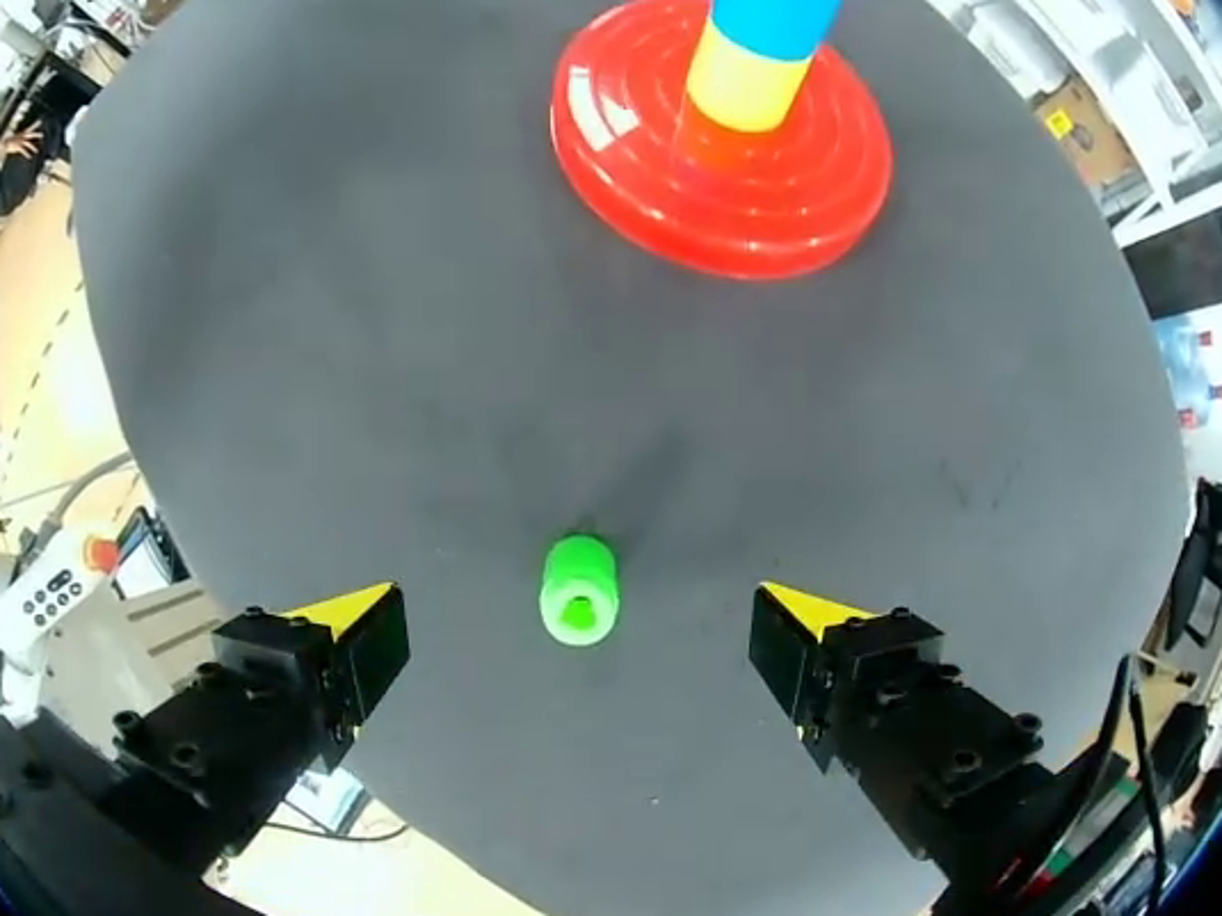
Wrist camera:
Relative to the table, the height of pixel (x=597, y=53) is 2 centimeters.
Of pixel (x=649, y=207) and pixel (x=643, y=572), pixel (x=643, y=572) is lower.
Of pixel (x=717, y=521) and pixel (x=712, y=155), pixel (x=717, y=521) is lower.
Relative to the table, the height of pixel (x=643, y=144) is 2 centimeters.
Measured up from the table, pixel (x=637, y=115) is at 2 centimeters.
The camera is 19 centimeters above the table.
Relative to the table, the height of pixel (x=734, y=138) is 2 centimeters.
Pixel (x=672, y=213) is 2 centimeters above the table.
